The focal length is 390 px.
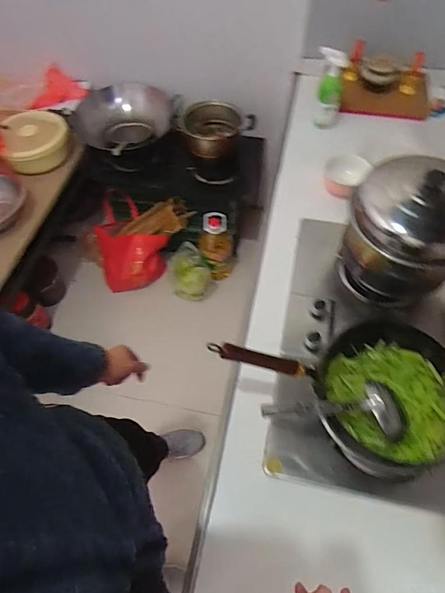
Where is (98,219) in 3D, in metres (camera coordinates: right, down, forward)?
(-0.585, -0.363, 1.833)

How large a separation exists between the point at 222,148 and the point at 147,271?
24.24 inches

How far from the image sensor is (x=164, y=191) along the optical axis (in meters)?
1.695

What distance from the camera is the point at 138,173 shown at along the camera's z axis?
1.661m

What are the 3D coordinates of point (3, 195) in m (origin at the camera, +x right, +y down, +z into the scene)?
(-0.822, -0.380, 1.464)

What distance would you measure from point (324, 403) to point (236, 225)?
1.236 meters

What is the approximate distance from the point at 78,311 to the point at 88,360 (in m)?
1.297

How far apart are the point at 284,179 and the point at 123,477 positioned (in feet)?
3.193

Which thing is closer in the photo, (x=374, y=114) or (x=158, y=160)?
(x=374, y=114)

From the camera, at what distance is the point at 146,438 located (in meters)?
1.004

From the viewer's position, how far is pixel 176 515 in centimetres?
131.5

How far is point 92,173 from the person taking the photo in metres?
1.675

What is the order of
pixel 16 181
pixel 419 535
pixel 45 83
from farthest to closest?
pixel 45 83 → pixel 16 181 → pixel 419 535

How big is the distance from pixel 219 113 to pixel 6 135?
803 mm

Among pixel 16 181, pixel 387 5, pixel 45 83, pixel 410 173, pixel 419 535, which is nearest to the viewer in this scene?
pixel 419 535

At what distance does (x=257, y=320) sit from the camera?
96.8 centimetres

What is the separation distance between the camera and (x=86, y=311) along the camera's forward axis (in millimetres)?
1891

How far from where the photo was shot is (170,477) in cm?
138.7

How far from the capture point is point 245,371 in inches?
34.48

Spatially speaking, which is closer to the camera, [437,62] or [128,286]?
[437,62]

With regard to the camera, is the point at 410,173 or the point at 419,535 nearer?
the point at 419,535

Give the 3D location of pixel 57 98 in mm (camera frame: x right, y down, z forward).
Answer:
(-708, -850, 1675)

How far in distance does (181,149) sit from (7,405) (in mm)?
1409
